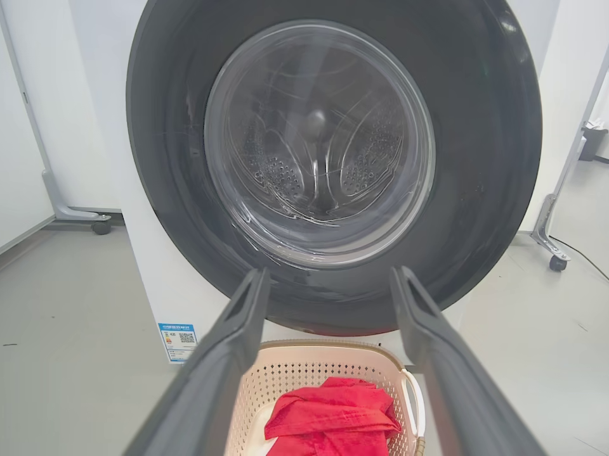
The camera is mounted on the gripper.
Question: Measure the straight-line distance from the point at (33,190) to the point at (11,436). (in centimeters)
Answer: 68 cm

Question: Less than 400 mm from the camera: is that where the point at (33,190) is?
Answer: no

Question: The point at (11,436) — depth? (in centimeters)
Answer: 47 cm

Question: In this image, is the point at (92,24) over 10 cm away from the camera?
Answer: yes

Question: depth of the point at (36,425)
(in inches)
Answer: 19 in

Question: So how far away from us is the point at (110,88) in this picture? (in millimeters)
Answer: 356 mm

